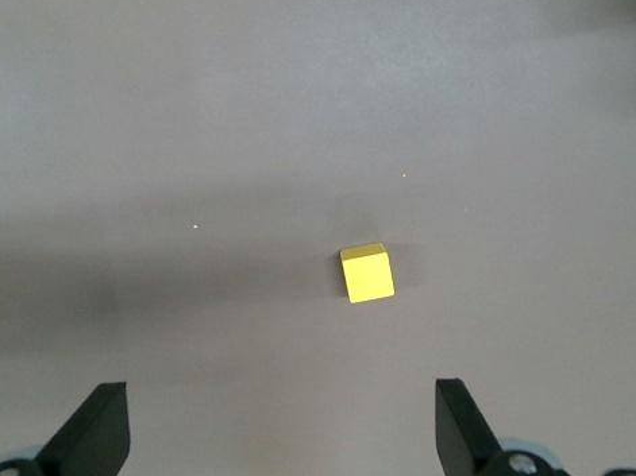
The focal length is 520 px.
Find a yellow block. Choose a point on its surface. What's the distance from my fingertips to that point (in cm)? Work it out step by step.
Where the fingertips would meet: at (282, 390), depth ≈ 16.4 cm
Yellow block: at (365, 264), depth ≈ 56.4 cm
Forward = object depth - fingertip depth = 56.4 - 16.4 = 40.0 cm
Right of the fingertips ≈ 6.3 cm
Down from the fingertips ≈ 1.0 cm
Total distance = sqrt(forward^2 + right^2 + down^2) = sqrt(40.0^2 + 6.3^2 + 1.0^2) = 40.5 cm
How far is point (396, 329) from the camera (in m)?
0.63
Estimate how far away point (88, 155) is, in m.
0.60
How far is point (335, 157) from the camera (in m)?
0.59
